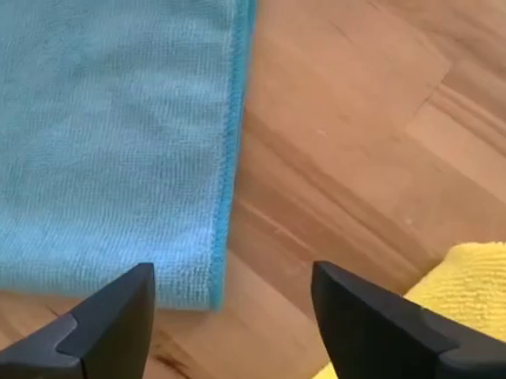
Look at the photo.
Sideways direction to move the gripper away from the blue towel at (31, 118)?
a) right
b) left
a
Pretend the robot grabs the blue towel at (31, 118) and brings it to the yellow towel at (488, 288). Does the gripper carry it left or right in the frame?
a) right
b) left
a
To get to the yellow towel at (488, 288), what vertical direction in the photo does the blue towel at (31, 118) need to move in?
a) up
b) down
b
